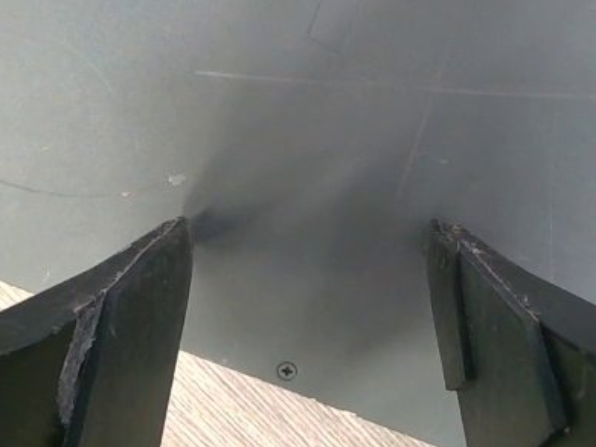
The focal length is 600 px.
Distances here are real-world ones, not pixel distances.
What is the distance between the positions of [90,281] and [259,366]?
7.4cm

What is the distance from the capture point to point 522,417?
0.091 m

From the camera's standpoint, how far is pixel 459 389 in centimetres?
13.1

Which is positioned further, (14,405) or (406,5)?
(406,5)

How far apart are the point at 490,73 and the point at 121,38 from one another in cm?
9.0

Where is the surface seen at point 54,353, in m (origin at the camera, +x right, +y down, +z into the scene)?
(-0.031, 0.016, 0.078)

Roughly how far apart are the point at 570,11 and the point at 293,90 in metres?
0.068

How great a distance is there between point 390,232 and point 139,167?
66mm

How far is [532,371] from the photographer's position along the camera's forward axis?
84 mm

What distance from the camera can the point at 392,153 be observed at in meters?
0.147

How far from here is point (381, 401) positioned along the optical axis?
0.169 metres

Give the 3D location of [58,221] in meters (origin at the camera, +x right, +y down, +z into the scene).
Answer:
(-0.063, -0.001, 0.160)

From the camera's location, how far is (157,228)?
14.4cm

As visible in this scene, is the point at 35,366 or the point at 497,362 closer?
the point at 35,366

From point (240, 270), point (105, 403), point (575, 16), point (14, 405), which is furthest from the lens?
point (240, 270)

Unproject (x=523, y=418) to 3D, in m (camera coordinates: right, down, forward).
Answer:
(0.033, 0.029, 0.090)

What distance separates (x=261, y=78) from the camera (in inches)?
5.65

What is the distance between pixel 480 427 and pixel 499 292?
3.0 cm

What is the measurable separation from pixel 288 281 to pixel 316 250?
0.037ft

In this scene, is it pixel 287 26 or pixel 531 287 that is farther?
pixel 287 26

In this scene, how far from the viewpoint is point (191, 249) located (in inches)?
5.91

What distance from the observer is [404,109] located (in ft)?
0.470

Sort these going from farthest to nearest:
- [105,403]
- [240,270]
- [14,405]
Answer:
[240,270]
[105,403]
[14,405]
